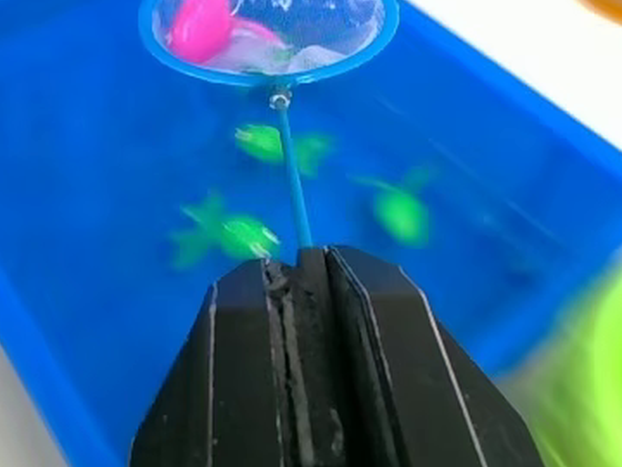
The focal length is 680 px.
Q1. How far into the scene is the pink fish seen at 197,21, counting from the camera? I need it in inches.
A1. ~9in

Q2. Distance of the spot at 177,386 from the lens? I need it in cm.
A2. ~7cm

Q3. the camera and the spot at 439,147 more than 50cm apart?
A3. no

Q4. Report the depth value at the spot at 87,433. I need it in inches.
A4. ~7in

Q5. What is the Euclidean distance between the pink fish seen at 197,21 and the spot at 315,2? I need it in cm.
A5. ~4cm

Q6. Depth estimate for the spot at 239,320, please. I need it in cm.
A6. ~7cm

